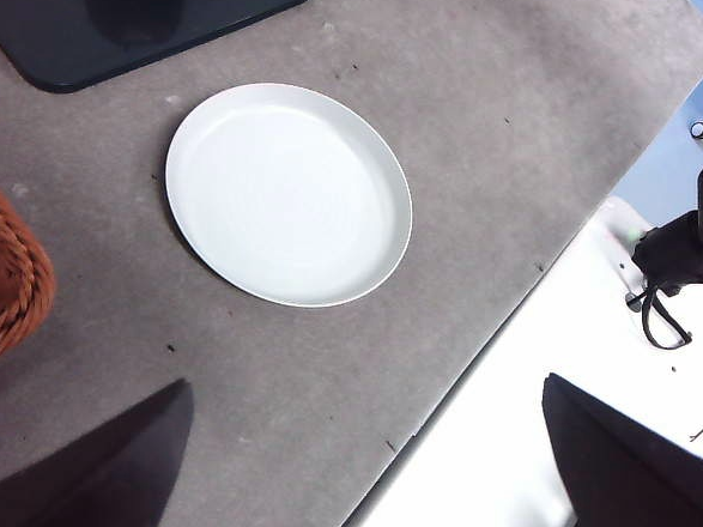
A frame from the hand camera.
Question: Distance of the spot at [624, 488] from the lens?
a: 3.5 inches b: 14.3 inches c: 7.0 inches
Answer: a

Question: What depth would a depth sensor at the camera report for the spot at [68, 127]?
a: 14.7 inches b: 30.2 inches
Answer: a

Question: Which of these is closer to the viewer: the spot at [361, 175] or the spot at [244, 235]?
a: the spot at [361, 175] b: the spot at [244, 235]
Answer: b

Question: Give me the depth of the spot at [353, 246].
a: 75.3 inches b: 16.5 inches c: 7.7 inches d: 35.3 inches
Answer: b

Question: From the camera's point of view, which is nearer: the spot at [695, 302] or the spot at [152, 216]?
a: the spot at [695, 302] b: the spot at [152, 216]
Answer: b

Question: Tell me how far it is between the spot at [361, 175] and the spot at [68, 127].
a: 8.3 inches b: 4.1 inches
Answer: a

